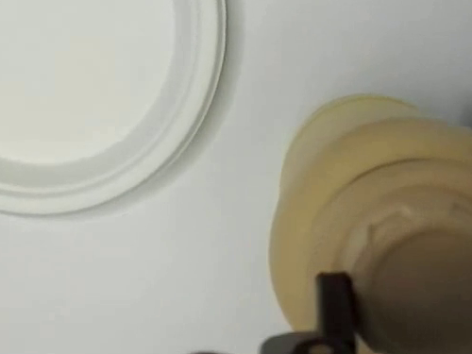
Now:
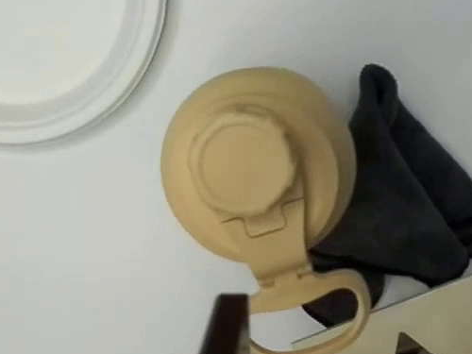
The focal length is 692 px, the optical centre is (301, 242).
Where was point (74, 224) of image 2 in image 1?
[132, 298]
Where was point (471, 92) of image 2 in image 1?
out of view
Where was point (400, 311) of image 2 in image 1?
out of view
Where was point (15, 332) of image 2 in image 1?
out of view
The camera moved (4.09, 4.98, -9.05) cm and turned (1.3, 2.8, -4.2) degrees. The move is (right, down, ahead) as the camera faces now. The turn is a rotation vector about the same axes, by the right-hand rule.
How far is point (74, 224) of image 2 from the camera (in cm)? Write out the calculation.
Same point in image 1: (132, 298)
Lens distortion: small
With the camera's turn undone = (132, 298) rotated by (-1.3, -2.8, 4.2) degrees = (91, 301)
Disparity in y = 301 - 224 = 77 px
Pixels from centre = 301 - 242 = 59 px
Depth = (focal length * move down - pixels from centre * move ahead) / disparity = (692 * 4.98 - 59 * (-9.05)) / 77 = (3446.16 - (-533.95)) / 77 = 3980.11 / 77 = 51.7 cm
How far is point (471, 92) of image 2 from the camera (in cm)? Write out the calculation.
Same point in image 1: out of view, so can't triangulate
Depth by eye ≈ 49.6 cm
